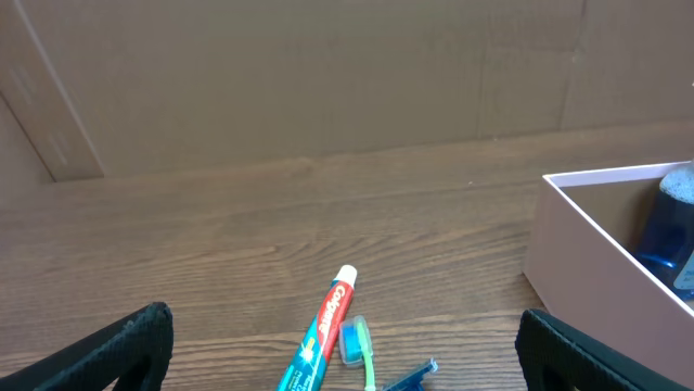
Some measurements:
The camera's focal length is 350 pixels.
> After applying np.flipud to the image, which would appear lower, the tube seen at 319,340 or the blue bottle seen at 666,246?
The blue bottle.
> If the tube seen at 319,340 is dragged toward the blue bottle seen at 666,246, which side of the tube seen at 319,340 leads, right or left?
Right.
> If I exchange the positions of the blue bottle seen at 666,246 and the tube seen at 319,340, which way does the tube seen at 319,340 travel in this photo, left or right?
Right.
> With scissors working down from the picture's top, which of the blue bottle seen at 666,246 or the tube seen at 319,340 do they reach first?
The blue bottle.
